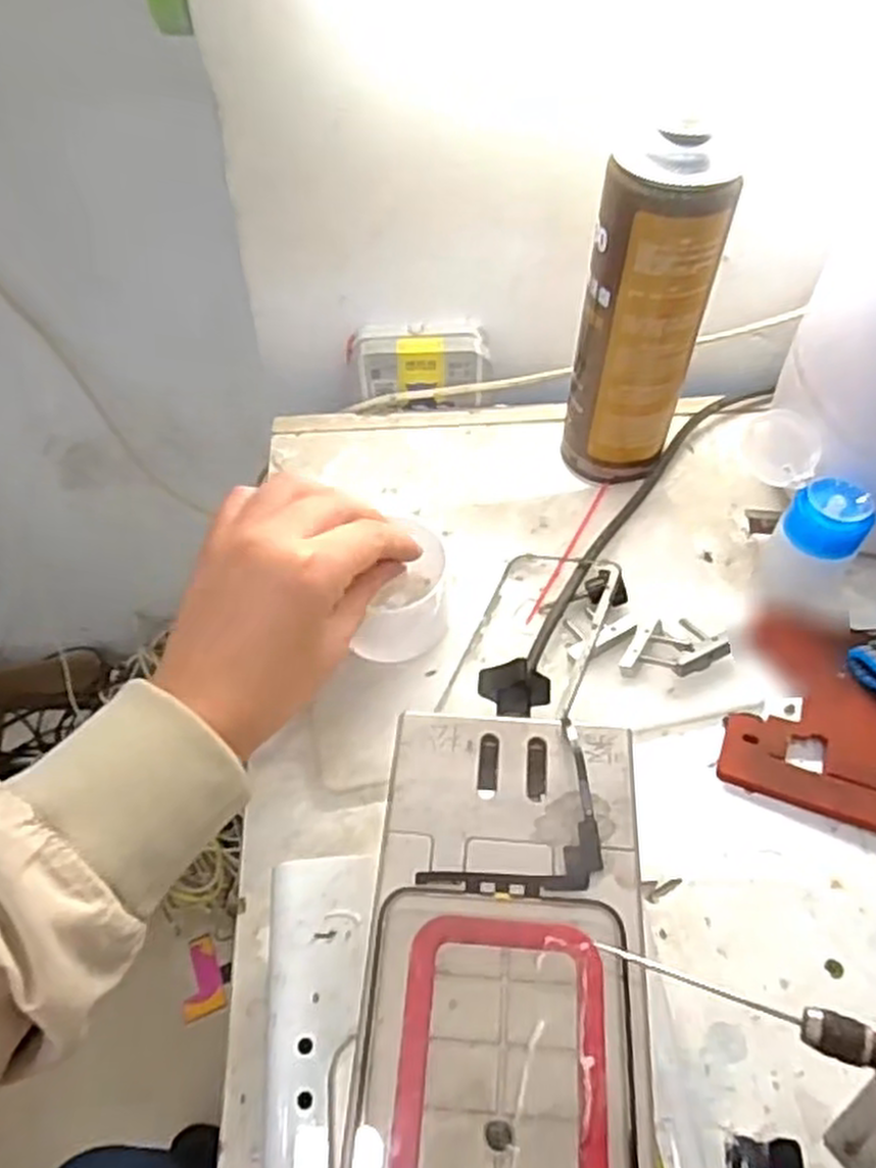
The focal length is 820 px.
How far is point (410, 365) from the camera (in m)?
0.542
